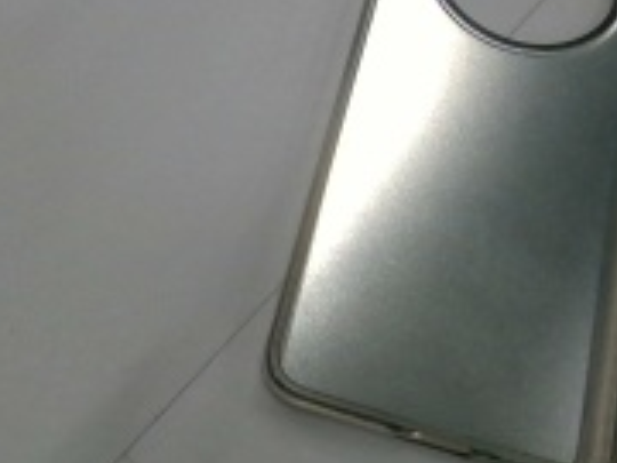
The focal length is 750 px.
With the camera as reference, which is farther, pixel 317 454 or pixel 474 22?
pixel 474 22

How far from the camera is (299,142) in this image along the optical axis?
7.08 inches

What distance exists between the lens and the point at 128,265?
164 millimetres

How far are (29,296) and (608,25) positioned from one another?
0.16m

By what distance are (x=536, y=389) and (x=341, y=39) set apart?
0.10 meters

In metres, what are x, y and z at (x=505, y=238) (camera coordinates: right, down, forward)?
(0.046, 0.002, 0.177)

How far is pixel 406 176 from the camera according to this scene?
17.9 cm

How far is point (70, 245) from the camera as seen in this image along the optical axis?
16.4cm

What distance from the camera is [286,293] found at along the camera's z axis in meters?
0.17

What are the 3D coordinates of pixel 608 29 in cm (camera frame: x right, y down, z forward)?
(7.8, -5.3, 19.9)

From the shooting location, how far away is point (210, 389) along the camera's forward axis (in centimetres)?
15.7

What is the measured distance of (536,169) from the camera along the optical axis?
0.602ft

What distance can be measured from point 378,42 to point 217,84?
0.140 ft

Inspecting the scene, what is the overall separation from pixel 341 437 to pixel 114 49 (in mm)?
107

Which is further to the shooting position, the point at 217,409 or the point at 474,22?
the point at 474,22

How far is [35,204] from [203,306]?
1.79 inches

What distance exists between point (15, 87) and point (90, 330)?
6.3 cm

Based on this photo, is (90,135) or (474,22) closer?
(90,135)

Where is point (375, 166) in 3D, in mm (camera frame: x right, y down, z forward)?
(16, -15, 179)

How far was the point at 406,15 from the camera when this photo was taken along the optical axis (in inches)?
7.67

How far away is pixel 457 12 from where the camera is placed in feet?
0.64
